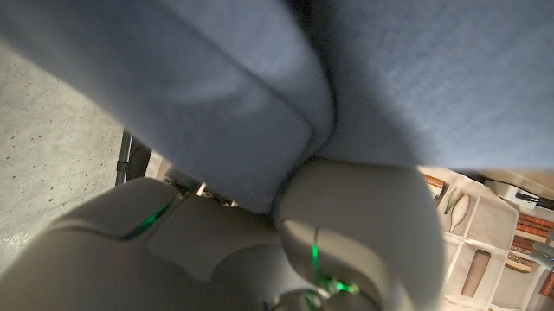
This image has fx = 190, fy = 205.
**Question:** Which of the spot at pixel (54, 145) and the spot at pixel (491, 221) is at the greater distance from the camera?
**Answer:** the spot at pixel (491, 221)

**Question:** Tell me the distance between the spot at pixel (488, 234) and the spot at pixel (54, 145).
**Answer:** 1337 millimeters

**Question:** I need to know if the spot at pixel (458, 294) is closer than 2000 millimeters to the camera.
**Answer:** yes

**Question:** Estimate the camera's range to the spot at pixel (488, 234).
**Answer:** 669 millimeters

